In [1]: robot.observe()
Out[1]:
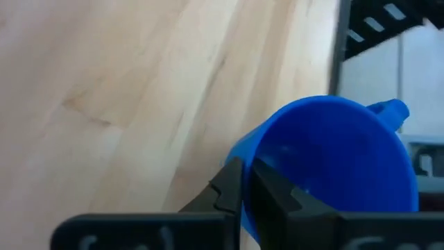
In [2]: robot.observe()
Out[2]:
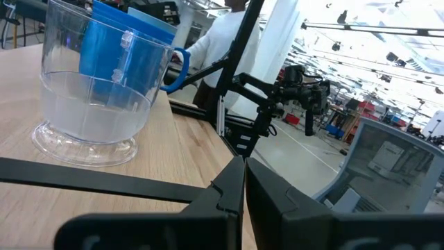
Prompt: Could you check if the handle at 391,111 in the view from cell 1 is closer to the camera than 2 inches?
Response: no

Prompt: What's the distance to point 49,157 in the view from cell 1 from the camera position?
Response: approximately 5.7 inches

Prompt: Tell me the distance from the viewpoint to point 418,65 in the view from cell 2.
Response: approximately 158.2 inches

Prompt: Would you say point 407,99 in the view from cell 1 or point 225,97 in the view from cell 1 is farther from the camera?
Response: point 407,99 in the view from cell 1

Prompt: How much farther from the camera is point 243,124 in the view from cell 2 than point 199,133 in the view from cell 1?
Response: 27.8 inches

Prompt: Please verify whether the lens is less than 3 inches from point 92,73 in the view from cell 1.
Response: no

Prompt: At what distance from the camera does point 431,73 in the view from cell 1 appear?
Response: approximately 89.2 inches

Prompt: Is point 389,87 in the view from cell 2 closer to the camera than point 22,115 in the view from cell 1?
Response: no

